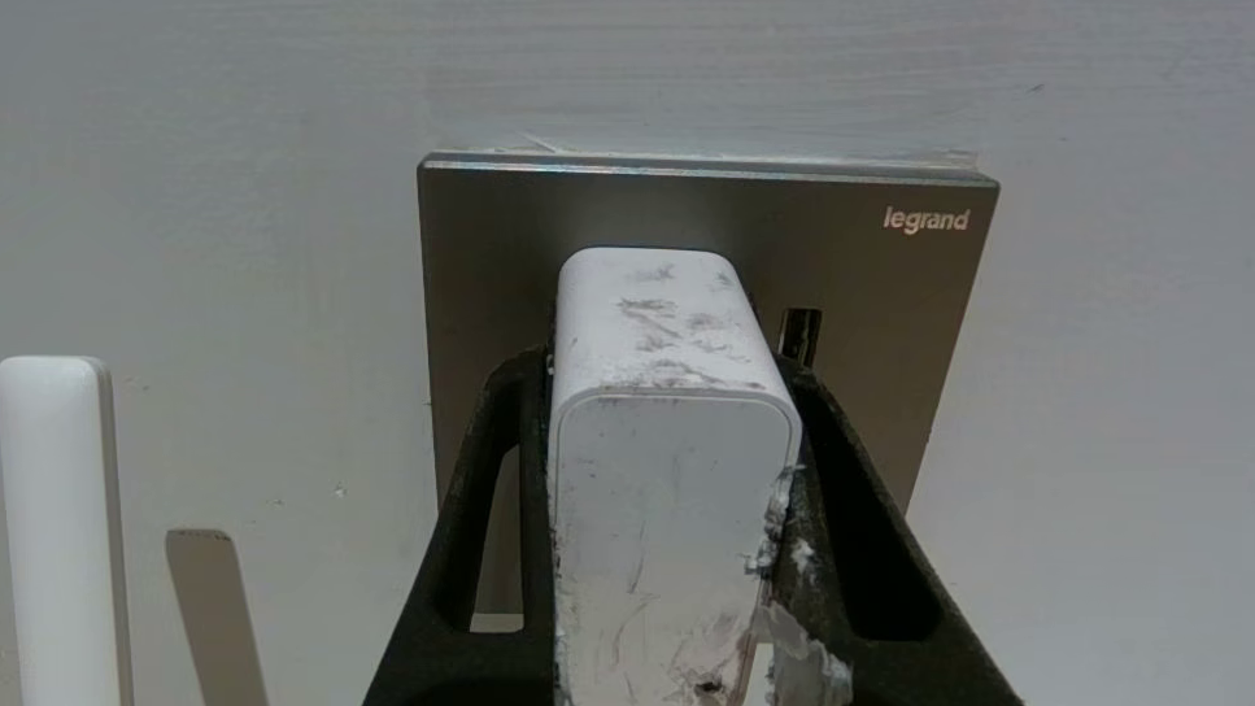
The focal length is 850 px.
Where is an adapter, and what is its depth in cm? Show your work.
Location: (669, 509)
Opposite edges: (549, 503), (782, 511)
Size in pixels = sqrt((782 - 549)^2 + (511 - 503)^2) = 233 px
Physical size: about 2.8 cm
Depth = focal length * physical size / size in pixels = 850 * 2.8 / 233 = 10.2 cm
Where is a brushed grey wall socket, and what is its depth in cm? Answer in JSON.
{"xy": [914, 330], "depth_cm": 13.6}
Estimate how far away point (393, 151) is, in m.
0.129
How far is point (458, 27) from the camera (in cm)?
12.1
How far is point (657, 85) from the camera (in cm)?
12.5
